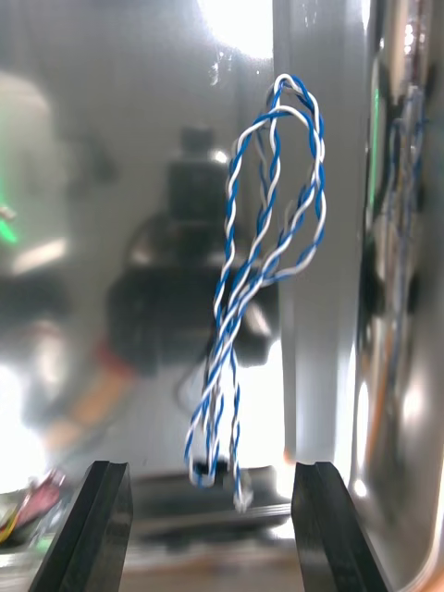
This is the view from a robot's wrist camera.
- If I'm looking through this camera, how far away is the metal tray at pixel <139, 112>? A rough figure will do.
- 4 in
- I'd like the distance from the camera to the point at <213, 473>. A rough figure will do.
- 6 in
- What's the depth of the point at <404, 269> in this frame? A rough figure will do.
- 5 in
